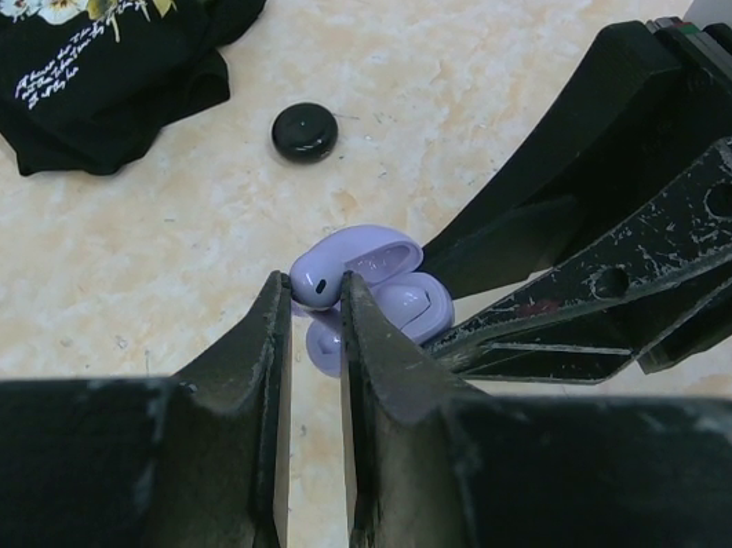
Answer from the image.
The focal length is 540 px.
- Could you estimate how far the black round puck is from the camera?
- About 38.6 cm.
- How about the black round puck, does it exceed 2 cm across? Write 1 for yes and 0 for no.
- 1
